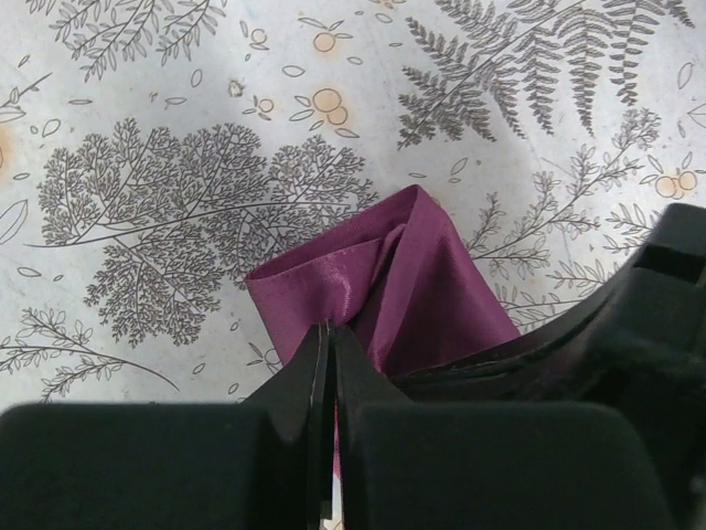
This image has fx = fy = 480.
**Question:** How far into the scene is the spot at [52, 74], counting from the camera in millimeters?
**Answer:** 181 mm.

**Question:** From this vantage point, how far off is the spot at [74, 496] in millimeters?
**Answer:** 30 mm.

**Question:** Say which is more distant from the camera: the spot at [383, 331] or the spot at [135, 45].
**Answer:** The spot at [135, 45].

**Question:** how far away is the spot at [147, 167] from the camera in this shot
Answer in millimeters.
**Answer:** 184 mm.

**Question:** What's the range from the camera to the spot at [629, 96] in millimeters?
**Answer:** 206 mm.

